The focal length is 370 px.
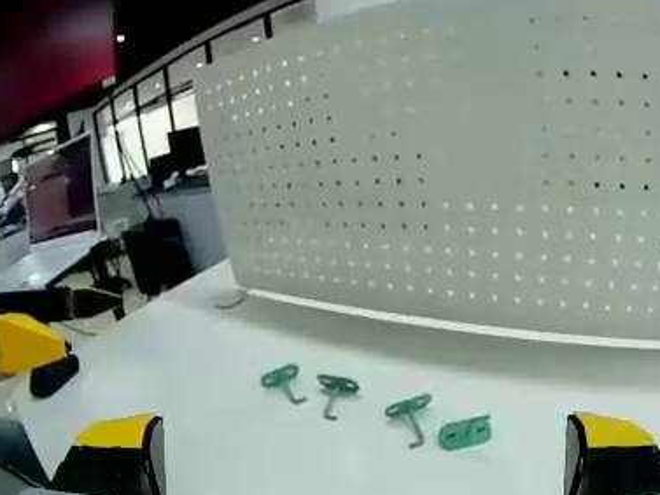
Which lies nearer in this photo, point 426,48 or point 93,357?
point 426,48

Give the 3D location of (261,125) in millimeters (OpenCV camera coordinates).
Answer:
(-91, -160, 462)

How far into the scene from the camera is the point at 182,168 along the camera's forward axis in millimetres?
2717

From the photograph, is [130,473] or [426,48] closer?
[130,473]

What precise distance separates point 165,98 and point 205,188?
12.186ft

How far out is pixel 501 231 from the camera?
343 mm

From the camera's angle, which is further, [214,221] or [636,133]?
[214,221]

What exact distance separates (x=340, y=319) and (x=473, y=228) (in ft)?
0.717

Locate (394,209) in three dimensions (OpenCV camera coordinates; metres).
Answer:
(0.071, -0.042, 0.402)

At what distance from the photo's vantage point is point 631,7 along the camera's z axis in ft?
0.613

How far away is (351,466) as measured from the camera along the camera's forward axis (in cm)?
26.1

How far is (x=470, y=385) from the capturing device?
1.053 feet

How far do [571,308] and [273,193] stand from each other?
393mm

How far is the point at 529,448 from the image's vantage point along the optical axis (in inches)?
9.13

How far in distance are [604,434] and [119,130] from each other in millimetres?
7383

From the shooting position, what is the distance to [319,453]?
0.279 m

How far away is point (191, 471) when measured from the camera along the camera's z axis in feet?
0.886

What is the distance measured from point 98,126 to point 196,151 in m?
5.286

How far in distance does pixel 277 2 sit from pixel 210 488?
4.366 metres

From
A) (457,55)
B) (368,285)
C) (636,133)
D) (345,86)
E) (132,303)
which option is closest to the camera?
(636,133)

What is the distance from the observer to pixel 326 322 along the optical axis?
484 mm

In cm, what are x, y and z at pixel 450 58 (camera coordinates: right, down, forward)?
(11.1, -18.1, 30.5)

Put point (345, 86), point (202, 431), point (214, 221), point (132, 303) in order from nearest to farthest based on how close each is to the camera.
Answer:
point (202, 431) → point (345, 86) → point (214, 221) → point (132, 303)
